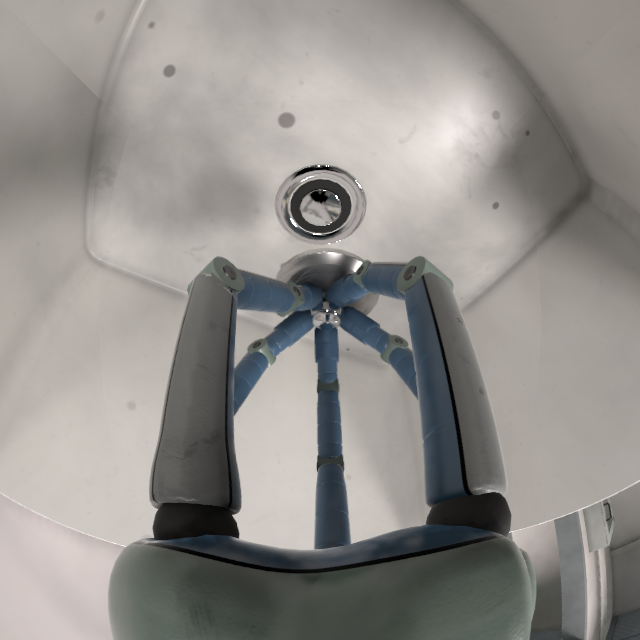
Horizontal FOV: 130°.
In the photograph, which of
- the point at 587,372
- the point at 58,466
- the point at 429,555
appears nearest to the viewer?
the point at 429,555

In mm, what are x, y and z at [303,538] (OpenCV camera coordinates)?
(-18, 244, 248)

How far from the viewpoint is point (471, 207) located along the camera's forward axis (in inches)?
10.18

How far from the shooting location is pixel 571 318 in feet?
0.740

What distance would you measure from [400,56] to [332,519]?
0.309m

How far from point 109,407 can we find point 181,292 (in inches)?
6.92

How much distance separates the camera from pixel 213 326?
6.3 cm

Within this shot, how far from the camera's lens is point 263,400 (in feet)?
1.069

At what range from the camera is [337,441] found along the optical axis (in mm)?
141

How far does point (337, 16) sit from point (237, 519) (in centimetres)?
46.3

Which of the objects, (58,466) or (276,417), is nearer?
(58,466)

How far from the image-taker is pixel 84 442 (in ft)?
0.609

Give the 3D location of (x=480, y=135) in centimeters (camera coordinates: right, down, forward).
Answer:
(15.4, -17.7, 19.8)

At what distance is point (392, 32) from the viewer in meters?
0.135

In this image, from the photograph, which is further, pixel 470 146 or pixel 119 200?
pixel 119 200

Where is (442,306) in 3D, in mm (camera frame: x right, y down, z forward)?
(30, -3, 65)

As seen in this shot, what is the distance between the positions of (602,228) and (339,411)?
36.1cm

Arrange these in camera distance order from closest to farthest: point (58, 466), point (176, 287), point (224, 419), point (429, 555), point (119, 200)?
point (429, 555) → point (224, 419) → point (58, 466) → point (119, 200) → point (176, 287)

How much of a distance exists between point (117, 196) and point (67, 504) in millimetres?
318

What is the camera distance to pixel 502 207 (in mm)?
254

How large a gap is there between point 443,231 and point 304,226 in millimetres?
155

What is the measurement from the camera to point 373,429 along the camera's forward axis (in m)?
0.389
